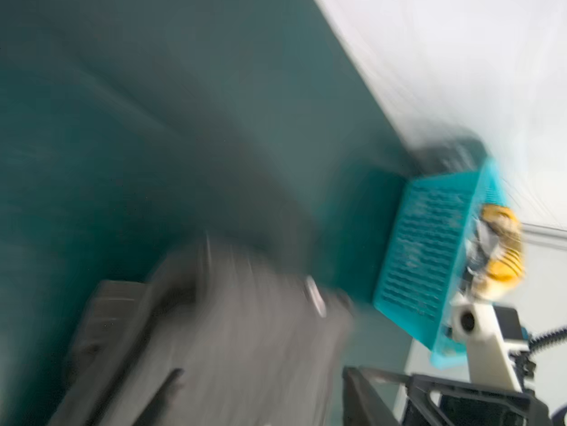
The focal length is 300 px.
which is deeper pixel x=432, y=255 or pixel x=313, y=267
=> pixel x=432, y=255
Do you think pixel x=540, y=262 or pixel x=437, y=38 is closer to the camera?
=> pixel x=437, y=38
Estimate how far from the lens pixel x=550, y=84 is. Report lengths in cm. Digits only.
=> 30.7
I want to know how far pixel x=442, y=246 is from the camera. Report lengths in cm. Digits only.
=> 39.9
Are the camera and pixel x=508, y=413 separated by more than 10 centimetres? Yes or no?
=> Yes.
Tell me how far it is between pixel x=437, y=38 and pixel x=432, y=255. Report lengths in cm. Digits only.
=> 23.6
